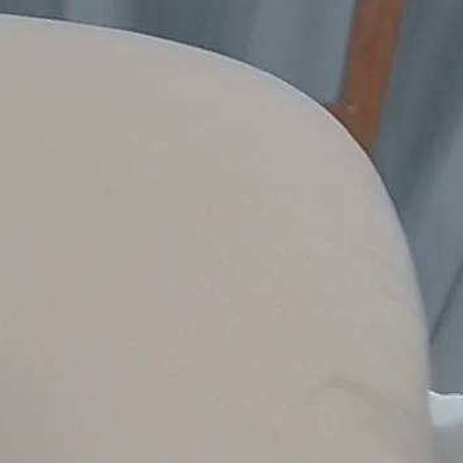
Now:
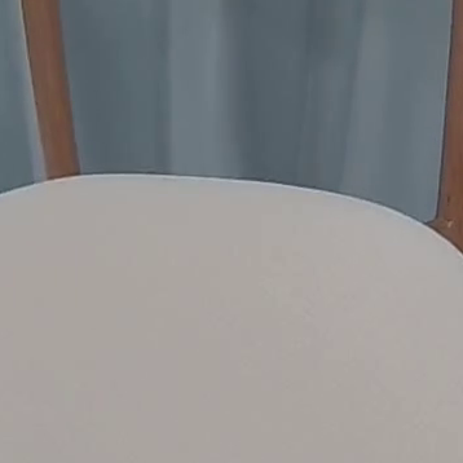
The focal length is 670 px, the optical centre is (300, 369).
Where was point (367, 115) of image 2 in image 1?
out of view
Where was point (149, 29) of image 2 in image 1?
out of view
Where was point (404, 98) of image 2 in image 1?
out of view
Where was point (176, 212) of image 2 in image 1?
[10, 52]
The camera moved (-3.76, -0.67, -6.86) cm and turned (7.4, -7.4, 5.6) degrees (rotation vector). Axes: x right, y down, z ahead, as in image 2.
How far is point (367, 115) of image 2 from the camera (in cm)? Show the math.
Same point in image 1: out of view, so can't triangulate
Depth by eye ≈ 58.7 cm
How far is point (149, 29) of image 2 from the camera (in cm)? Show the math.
Same point in image 1: out of view, so can't triangulate
Depth by eye ≈ 65.2 cm
